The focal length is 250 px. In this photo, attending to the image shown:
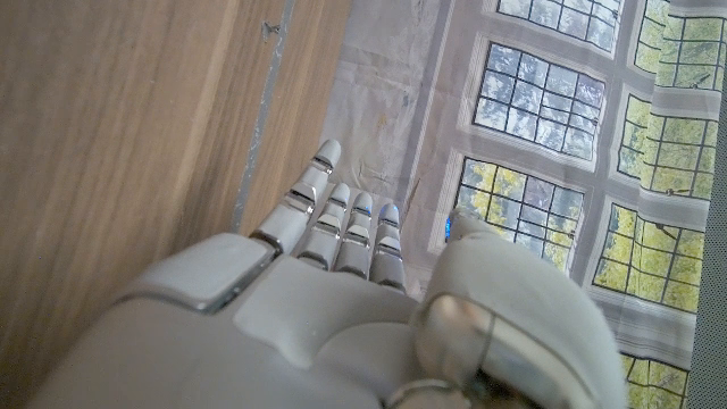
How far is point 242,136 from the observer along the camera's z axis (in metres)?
0.219

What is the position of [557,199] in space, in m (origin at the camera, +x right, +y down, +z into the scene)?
(0.393, -0.027, 0.525)

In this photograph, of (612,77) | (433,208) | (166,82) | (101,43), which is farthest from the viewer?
(612,77)

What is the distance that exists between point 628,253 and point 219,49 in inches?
30.59

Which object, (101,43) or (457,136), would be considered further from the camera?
(457,136)

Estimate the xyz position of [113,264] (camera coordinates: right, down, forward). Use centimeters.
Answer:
(-12.6, 2.3, 12.4)

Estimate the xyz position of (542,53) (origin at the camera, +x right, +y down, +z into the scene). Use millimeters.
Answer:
(367, -310, 531)

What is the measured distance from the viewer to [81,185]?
0.103 meters

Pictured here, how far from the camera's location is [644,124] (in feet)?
1.850

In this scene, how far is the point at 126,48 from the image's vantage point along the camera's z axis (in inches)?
4.30

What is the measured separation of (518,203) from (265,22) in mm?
511

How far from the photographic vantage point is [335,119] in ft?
1.693

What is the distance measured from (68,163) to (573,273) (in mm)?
708

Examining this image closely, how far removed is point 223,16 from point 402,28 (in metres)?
0.464

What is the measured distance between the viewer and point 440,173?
506mm

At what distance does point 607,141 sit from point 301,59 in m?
0.638

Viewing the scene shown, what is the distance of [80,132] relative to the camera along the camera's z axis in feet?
0.325

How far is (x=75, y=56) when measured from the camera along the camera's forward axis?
0.093 meters

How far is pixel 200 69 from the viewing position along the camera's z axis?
0.506ft

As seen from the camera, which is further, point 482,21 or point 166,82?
point 482,21

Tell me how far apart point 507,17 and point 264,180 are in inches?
23.17

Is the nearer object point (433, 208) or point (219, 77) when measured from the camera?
point (219, 77)

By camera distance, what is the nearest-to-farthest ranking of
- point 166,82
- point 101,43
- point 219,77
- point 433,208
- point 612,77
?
point 101,43 < point 166,82 < point 219,77 < point 433,208 < point 612,77
